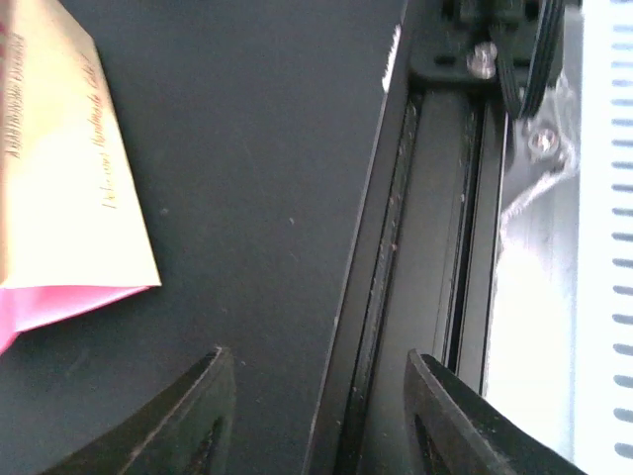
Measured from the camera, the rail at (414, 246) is 166 mm away.
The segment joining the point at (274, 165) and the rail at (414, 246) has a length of 81 mm.
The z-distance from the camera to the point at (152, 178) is 210 mm.
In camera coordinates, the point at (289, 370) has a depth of 157 mm.
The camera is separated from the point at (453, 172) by 175 mm.
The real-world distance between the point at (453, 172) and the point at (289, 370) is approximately 112 mm.
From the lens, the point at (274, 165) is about 197 mm away.
